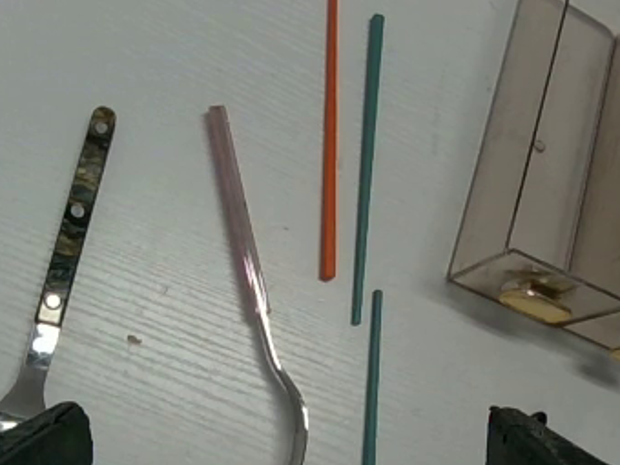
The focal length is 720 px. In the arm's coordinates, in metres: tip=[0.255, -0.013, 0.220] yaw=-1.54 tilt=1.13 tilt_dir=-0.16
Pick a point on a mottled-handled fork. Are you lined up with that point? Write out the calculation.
Mottled-handled fork: pixel (30, 382)
Spot straight below the gripper: (138, 461)
Gap right in the picture ≈ -0.051 m
Gap up in the picture ≈ 0.036 m
Picture right, in the arm's axes = (cos(yaw), sin(yaw)) = (cos(-1.54), sin(-1.54)) = (0.031, -1.000)
Picture up, in the arm's axes = (-sin(yaw), cos(yaw)) = (1.000, 0.031)
Move = gap right × picture right + gap up × picture up = -0.051 × (0.031, -1.000) + 0.036 × (1.000, 0.031) = (0.034, 0.052) m
Goal = tip + move = (0.255, -0.013) + (0.034, 0.052) = (0.289, 0.039) m
Length of the move = √(0.034² + 0.052²) = 0.062 m
Lined up (within 0.02 m)? 0.062 ≥ 0.02, so no
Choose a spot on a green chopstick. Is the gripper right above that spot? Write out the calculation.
Green chopstick: pixel (380, 20)
Spot straight below the gripper: (138, 461)
Gap right in the picture ≈ 0.126 m
Gap up in the picture ≈ 0.261 m
Picture right, in the arm's axes = (cos(yaw), sin(yaw)) = (cos(-1.54), sin(-1.54)) = (0.031, -1.000)
Picture up, in the arm's axes = (-sin(yaw), cos(yaw)) = (1.000, 0.031)
Move = gap right × picture right + gap up × picture up = 0.126 × (0.031, -1.000) + 0.261 × (1.000, 0.031) = (0.265, -0.118) m
Goal = tip + move = (0.255, -0.013) + (0.265, -0.118) = (0.520, -0.131) m
Length of the move = √(0.265² + (-0.118)²) = 0.290 m
Lined up (within 0.02 m)? 0.290 ≥ 0.02, so no
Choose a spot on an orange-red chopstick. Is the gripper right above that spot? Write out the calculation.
Orange-red chopstick: pixel (330, 48)
Spot straight below the gripper: (138, 461)
Gap right in the picture ≈ 0.095 m
Gap up in the picture ≈ 0.236 m
Picture right, in the arm's axes = (cos(yaw), sin(yaw)) = (cos(-1.54), sin(-1.54)) = (0.031, -1.000)
Picture up, in the arm's axes = (-sin(yaw), cos(yaw)) = (1.000, 0.031)
Move = gap right × picture right + gap up × picture up = 0.095 × (0.031, -1.000) + 0.236 × (1.000, 0.031) = (0.239, -0.088) m
Goal = tip + move = (0.255, -0.013) + (0.239, -0.088) = (0.494, -0.101) m
Length of the move = √(0.239² + (-0.088)²) = 0.255 m
Lined up (within 0.02 m)? 0.255 ≥ 0.02, so no
